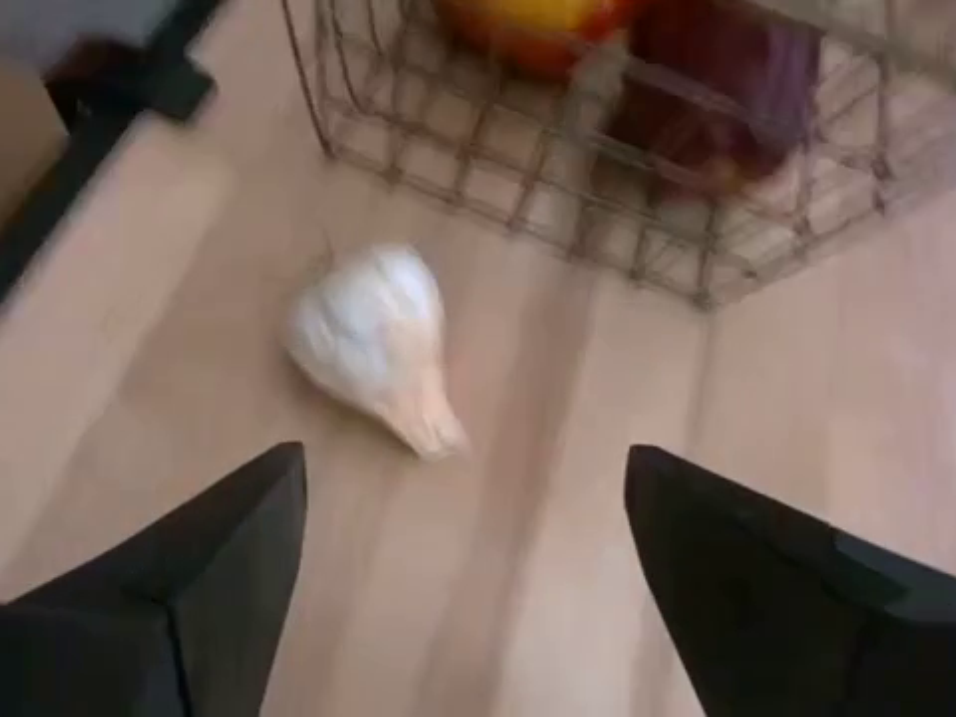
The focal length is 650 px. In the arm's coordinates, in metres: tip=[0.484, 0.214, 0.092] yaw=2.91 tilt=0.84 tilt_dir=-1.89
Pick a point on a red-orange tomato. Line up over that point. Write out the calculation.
Red-orange tomato: at (550, 62)
Spot straight below the gripper: (416, 566)
Offset right in the image: about 0.051 m
Offset up in the image: about 0.192 m
Image right, in the arm's axes = (cos(yaw), sin(yaw)) = (cos(2.91), sin(2.91)) = (-0.973, 0.230)
Image up, in the arm's axes = (-sin(yaw), cos(yaw)) = (-0.230, -0.973)
Move = offset right * image right + offset up * image up = 0.051 * (-0.973, 0.230) + 0.192 * (-0.230, -0.973) = (-0.094, -0.175) m
New position = tip + move = (0.484, 0.214) + (-0.094, -0.175) = (0.390, 0.039) m
Length of the move = sqrt((-0.094)^2 + (-0.175)^2) = 0.199 m
Lined up to begin with (within 0.02 m)? 0.199 >= 0.02, so no
